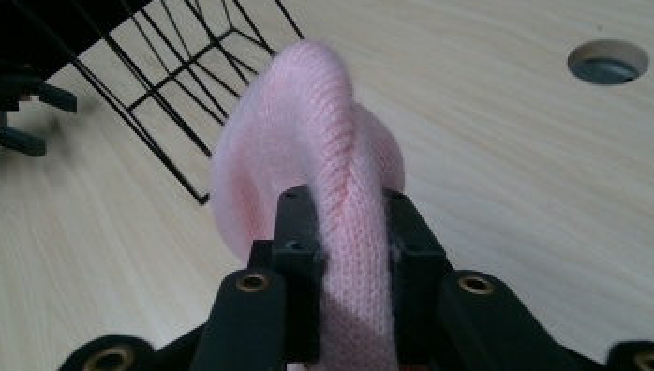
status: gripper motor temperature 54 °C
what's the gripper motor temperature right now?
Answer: the gripper motor is at 54 °c.
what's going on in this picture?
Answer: a black gripper is holding a pink knitted item above a light wood-look table, with a black wire rack behind it and a round hole in the tabletop.
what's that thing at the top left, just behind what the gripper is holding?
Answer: a black wire rack or basket
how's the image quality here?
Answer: a bit soft and grainy
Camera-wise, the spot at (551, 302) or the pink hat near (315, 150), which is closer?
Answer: The pink hat near (315, 150).
